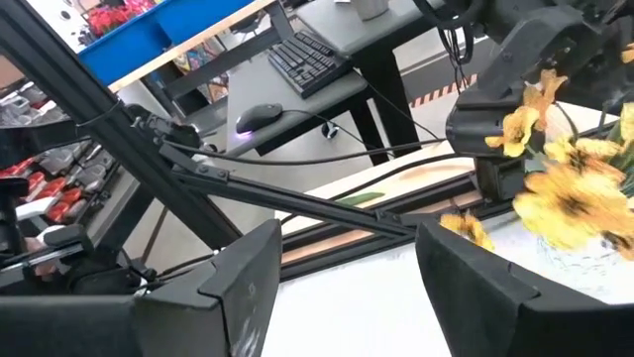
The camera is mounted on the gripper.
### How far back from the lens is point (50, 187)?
269.6 cm

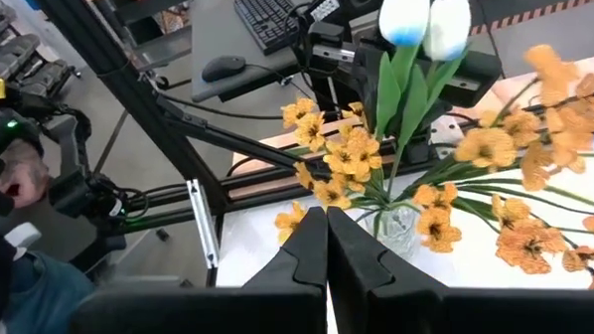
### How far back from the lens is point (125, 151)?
246.6 cm

